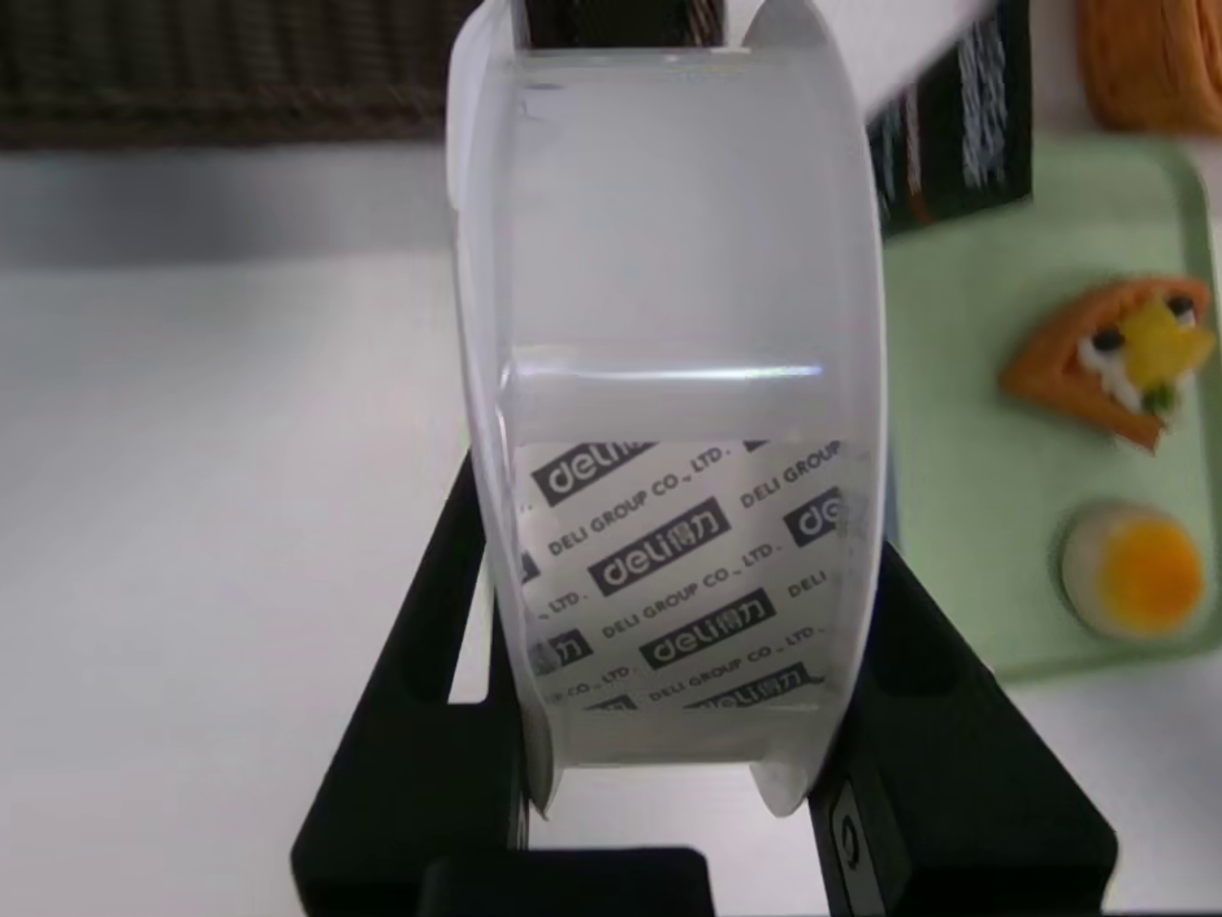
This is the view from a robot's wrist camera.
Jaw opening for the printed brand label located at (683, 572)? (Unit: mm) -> It measures about 31 mm.
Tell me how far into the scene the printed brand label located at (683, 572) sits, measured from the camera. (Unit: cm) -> It's about 8.0 cm away.
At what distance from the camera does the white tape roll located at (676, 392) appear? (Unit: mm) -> Depth: 77 mm.
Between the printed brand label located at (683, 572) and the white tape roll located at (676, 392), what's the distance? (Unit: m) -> They're about 0.017 m apart.
